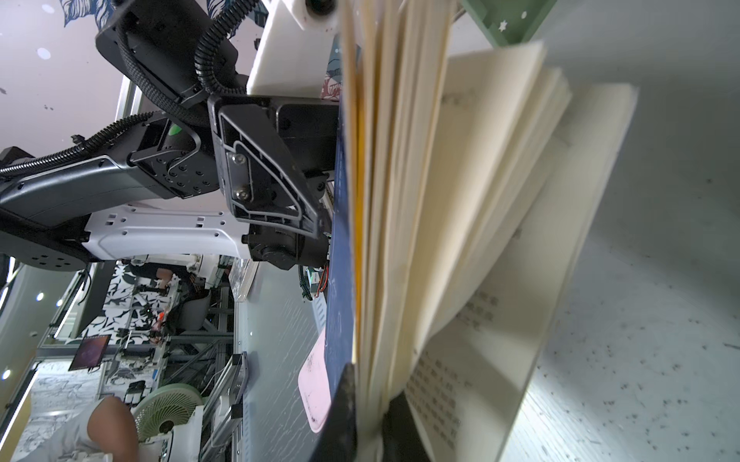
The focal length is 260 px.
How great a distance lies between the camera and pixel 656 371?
160mm

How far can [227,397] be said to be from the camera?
696 millimetres

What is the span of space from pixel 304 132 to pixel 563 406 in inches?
10.28

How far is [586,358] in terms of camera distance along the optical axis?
18.6 centimetres

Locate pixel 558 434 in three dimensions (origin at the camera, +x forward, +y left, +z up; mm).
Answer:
(188, -138, -141)

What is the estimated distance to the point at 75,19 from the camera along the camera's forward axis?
432mm

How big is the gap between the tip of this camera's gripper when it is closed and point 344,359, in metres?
0.024

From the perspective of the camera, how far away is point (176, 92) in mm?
193

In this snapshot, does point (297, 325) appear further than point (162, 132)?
Yes

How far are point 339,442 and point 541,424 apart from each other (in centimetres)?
21.5

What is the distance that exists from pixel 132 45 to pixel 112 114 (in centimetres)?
51.1

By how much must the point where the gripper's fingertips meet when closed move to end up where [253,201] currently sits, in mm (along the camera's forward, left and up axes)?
(64, 69, 65)

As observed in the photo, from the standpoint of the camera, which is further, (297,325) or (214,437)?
(214,437)

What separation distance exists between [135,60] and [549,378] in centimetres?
36.5

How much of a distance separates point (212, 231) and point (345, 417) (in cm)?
36.4

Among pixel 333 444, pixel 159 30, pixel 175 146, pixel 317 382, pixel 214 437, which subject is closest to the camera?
pixel 333 444

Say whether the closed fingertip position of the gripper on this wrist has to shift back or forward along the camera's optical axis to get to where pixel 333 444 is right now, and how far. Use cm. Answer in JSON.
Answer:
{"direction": "back", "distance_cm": 3.4}

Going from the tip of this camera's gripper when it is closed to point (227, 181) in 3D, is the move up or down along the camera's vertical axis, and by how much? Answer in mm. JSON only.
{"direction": "up", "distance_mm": 76}

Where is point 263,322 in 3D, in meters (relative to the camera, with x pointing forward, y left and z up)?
(0.667, 0.270, -0.230)

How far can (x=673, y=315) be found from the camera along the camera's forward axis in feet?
0.526

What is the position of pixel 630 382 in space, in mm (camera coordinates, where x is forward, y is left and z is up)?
(167, -169, -94)

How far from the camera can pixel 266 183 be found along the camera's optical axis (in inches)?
6.19

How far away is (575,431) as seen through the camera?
182 mm

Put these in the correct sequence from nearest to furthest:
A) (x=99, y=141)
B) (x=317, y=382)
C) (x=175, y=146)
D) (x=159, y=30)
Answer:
(x=159, y=30) < (x=175, y=146) < (x=99, y=141) < (x=317, y=382)

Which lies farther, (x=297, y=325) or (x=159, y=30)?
(x=297, y=325)

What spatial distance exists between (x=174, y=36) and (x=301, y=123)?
3.87 inches

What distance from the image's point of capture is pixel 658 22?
19.9 cm
